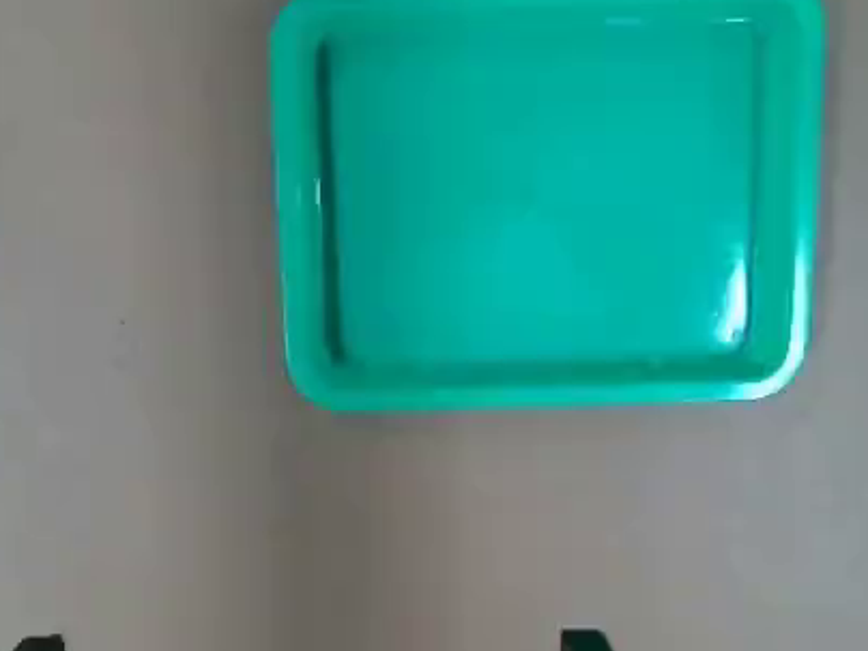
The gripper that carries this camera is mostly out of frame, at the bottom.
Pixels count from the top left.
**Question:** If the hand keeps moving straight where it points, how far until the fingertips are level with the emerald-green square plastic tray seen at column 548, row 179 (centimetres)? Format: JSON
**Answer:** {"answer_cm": 40.3}

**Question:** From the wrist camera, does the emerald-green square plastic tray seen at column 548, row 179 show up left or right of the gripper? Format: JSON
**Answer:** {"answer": "right"}

